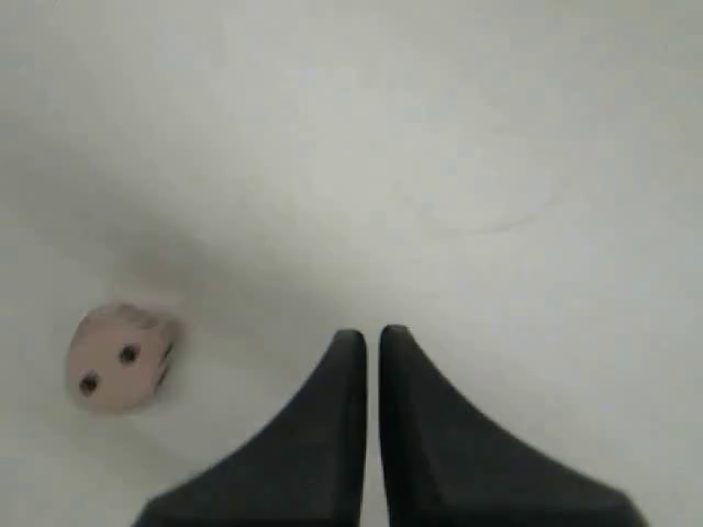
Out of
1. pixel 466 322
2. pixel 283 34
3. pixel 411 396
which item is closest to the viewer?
pixel 411 396

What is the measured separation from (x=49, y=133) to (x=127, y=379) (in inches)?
3.67

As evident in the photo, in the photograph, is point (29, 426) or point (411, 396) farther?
point (29, 426)

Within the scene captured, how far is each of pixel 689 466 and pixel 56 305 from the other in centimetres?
27.6

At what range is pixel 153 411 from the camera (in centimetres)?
21.4

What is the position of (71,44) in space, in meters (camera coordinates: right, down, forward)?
(-0.100, -0.071, 0.195)

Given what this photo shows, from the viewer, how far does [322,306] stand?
0.217 metres

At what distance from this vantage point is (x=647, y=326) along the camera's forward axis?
0.235 metres

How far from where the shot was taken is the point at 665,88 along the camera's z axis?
0.729 ft

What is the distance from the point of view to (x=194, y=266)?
8.25 inches

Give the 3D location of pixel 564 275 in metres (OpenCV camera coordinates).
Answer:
(0.089, 0.014, 0.228)

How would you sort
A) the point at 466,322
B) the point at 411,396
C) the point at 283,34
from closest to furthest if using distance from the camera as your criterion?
the point at 411,396 → the point at 283,34 → the point at 466,322

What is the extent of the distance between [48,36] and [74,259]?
80mm

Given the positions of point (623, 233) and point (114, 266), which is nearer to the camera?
point (114, 266)

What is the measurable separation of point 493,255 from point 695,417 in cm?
12.0

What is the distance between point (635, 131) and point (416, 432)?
0.649ft

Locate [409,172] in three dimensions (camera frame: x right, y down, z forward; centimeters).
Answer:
(2.3, -2.7, 21.5)

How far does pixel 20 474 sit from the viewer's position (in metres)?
0.210

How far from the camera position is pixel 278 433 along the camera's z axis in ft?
0.243

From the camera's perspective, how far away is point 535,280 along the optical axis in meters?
0.226

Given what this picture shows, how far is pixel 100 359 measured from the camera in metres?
0.184

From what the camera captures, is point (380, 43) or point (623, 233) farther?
point (623, 233)

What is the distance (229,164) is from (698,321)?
0.210 m
